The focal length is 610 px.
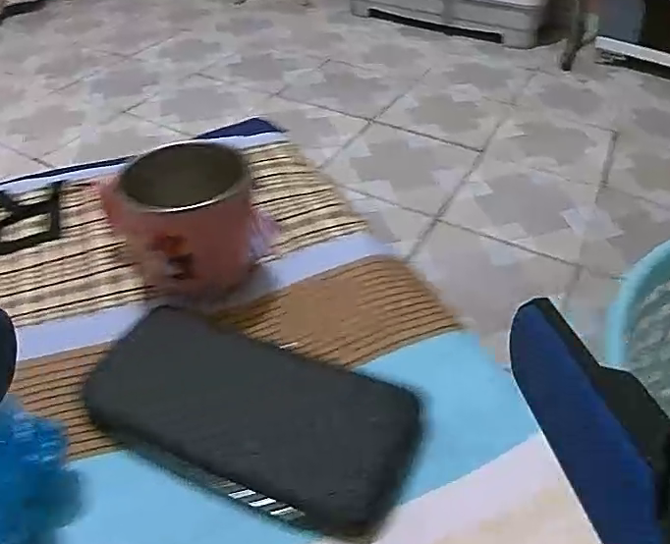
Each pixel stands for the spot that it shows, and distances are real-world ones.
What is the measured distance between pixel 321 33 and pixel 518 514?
200.4 centimetres

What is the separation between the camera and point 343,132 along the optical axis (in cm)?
146.3

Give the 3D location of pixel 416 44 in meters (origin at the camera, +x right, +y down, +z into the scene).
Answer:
(0.286, -0.752, 1.932)

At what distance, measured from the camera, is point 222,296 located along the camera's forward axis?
344 millimetres

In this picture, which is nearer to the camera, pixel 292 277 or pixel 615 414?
pixel 615 414

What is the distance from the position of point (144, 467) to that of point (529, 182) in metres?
1.20

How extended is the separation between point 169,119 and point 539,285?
1009mm

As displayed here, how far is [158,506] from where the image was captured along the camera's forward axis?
9.65 inches

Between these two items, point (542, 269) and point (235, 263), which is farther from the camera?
point (542, 269)

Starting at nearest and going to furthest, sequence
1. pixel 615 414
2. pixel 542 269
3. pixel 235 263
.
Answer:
pixel 615 414 < pixel 235 263 < pixel 542 269

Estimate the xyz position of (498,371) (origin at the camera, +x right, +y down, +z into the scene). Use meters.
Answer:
(0.086, 0.054, 0.309)

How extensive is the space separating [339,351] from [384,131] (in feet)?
4.04

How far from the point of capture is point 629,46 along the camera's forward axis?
178.1 centimetres

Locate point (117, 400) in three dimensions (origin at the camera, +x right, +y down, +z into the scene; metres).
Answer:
(-0.098, 0.063, 0.267)

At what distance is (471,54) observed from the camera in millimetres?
1879

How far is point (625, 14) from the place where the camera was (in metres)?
1.74

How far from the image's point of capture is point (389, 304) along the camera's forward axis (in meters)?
0.34

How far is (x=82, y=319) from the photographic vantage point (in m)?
0.33

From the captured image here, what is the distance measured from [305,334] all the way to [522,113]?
1.42 meters

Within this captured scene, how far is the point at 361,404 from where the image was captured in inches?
10.74

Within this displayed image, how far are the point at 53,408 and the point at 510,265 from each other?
94.3 centimetres

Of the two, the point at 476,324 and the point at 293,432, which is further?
the point at 476,324

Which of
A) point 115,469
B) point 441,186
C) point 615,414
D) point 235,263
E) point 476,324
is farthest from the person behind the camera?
point 441,186
